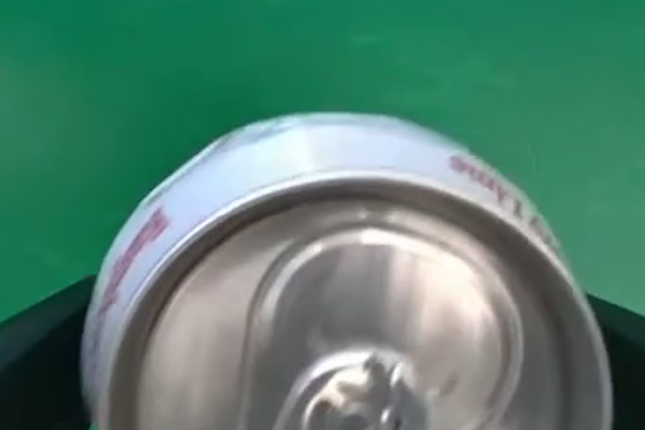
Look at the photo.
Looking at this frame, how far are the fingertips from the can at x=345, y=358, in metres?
0.036 meters
